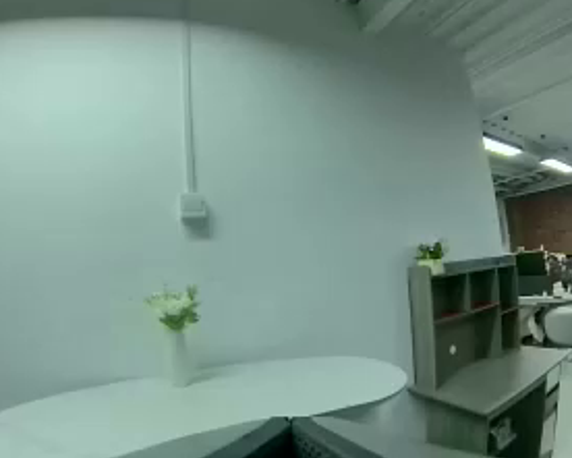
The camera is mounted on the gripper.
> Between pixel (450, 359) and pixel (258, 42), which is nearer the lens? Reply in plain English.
Comparing how far pixel (258, 42) and pixel (450, 359) are from the camera, the nearer is pixel (258, 42).
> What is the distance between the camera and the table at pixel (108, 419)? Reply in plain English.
Seen from the camera, the table at pixel (108, 419) lies at a depth of 58.4 cm.
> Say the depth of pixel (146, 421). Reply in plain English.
The range from the camera to pixel (146, 421) is 58.1 cm.
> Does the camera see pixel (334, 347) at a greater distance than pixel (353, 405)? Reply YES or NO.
YES.
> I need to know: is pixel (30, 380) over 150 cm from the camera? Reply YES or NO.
NO.
